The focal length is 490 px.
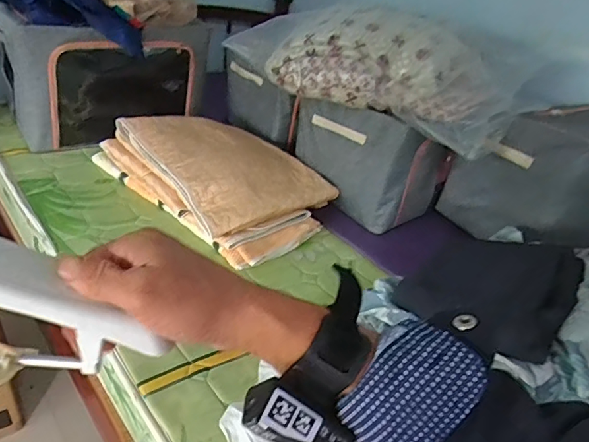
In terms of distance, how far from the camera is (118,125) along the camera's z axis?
4.467 feet

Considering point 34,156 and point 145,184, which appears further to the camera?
point 34,156

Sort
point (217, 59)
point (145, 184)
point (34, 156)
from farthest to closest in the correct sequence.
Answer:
point (217, 59), point (34, 156), point (145, 184)

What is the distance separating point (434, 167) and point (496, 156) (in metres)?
0.139

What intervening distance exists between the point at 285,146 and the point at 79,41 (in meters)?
0.662

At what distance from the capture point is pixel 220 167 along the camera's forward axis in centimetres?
124.6

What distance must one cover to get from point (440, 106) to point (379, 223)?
0.331m

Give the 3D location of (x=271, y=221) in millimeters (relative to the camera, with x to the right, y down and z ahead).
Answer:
(-59, 1, 1252)

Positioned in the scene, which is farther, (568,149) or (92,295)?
(568,149)

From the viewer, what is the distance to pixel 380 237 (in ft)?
4.433

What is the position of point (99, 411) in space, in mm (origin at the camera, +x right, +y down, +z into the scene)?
(-411, 402, 1016)

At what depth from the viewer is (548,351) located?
0.789 metres

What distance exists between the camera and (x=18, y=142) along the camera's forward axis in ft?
4.793

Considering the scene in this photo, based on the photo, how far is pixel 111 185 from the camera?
133.7cm

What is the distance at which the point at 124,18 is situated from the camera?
133.3cm

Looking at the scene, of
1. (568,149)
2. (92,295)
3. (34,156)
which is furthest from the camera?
(34,156)

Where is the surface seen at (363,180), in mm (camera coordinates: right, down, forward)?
(178, -105, 1284)

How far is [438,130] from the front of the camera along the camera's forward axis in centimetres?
115.9

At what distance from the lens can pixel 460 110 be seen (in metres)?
1.162

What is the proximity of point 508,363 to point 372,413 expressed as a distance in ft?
1.800

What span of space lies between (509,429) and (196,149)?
3.714ft

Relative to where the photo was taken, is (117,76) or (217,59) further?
(217,59)

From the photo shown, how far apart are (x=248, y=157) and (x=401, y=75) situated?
449 millimetres
